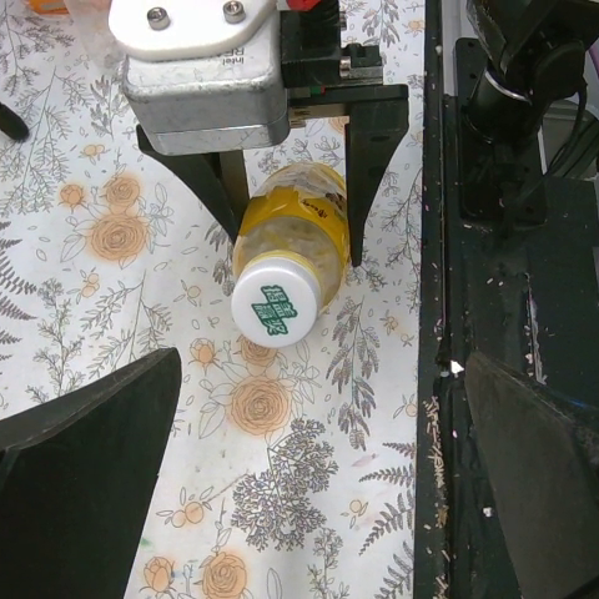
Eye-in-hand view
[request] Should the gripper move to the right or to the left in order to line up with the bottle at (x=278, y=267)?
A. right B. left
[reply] B.
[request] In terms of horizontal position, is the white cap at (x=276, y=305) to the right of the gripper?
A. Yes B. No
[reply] B.
